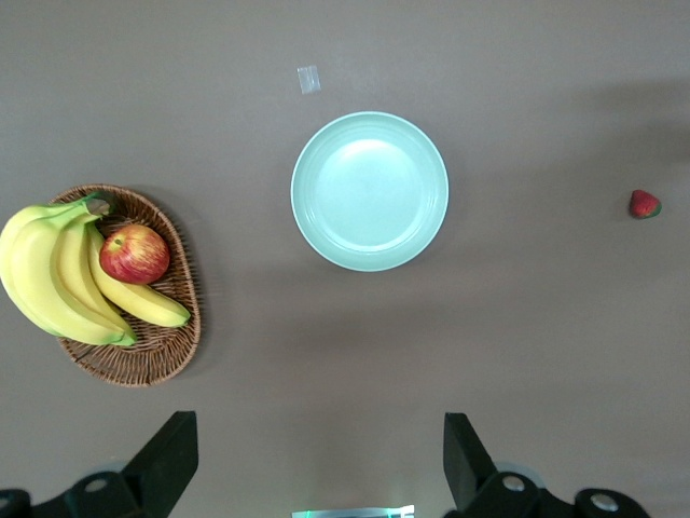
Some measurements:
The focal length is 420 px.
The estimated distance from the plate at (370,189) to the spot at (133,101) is 32.0 cm.
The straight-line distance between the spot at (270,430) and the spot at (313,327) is 17.8 cm.
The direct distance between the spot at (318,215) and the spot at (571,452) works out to 52.0 cm.
